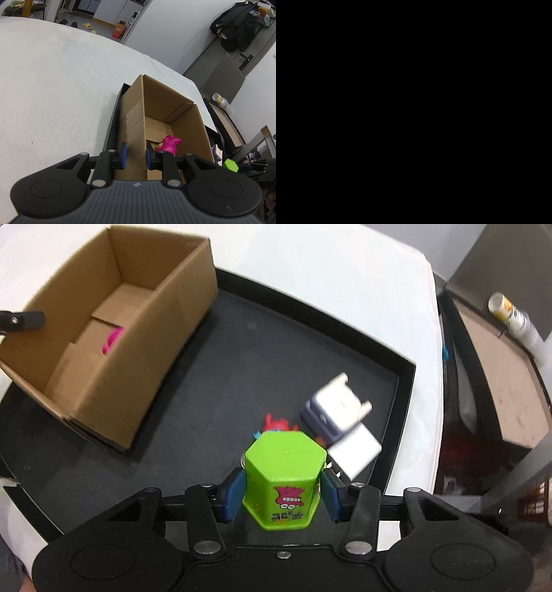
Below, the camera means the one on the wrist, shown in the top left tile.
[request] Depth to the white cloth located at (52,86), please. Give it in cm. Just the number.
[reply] 23.6
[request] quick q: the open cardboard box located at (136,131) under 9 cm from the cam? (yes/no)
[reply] no
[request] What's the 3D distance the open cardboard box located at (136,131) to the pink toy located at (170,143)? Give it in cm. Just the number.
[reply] 12.0
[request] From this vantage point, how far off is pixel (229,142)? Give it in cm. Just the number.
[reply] 52.0
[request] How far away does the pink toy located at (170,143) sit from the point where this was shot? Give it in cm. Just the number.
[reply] 25.1
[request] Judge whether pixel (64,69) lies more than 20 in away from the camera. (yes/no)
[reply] no
